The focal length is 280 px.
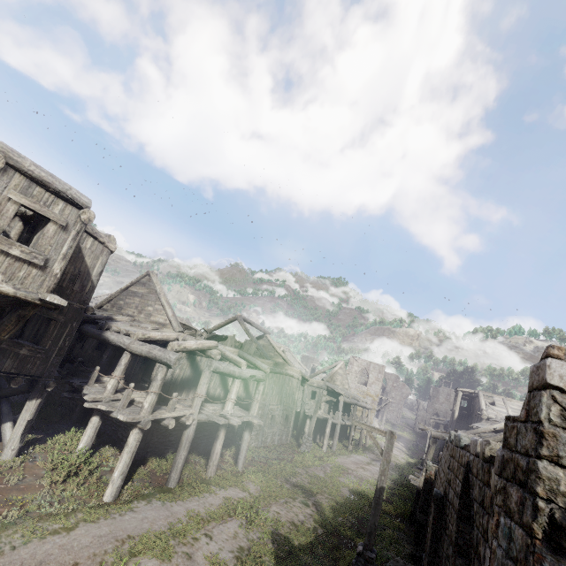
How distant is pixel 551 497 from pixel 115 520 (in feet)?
33.5

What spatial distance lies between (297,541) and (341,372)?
25.9 metres

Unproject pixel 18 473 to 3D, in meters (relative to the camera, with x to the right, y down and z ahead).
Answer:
(-8.50, 6.11, 9.08)

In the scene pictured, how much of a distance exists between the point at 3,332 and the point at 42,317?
14.0 feet

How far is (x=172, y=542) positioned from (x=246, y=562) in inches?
86.5

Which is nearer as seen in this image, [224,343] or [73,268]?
[73,268]

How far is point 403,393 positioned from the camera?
6669cm

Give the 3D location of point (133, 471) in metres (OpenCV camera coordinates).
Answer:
(-5.90, 7.47, 11.20)

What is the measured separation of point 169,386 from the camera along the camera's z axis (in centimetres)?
1337

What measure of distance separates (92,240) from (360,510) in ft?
59.2

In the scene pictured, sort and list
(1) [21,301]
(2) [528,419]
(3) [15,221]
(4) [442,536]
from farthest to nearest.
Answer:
(3) [15,221]
(4) [442,536]
(1) [21,301]
(2) [528,419]

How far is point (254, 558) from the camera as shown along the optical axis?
27.8ft

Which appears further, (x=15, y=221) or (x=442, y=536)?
(x=15, y=221)

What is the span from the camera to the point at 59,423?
43.6ft

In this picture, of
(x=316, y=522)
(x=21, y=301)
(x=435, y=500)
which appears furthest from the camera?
(x=316, y=522)

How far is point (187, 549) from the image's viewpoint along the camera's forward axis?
26.1 feet

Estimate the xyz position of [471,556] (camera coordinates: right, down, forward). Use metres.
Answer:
(3.73, 5.41, 5.59)

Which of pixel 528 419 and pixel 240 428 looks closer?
pixel 528 419

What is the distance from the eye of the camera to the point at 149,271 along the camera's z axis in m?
17.6

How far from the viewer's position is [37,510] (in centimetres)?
778

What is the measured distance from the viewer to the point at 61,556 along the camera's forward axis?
652cm

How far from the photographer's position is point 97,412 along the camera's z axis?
11016mm

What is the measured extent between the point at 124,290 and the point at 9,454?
396 inches
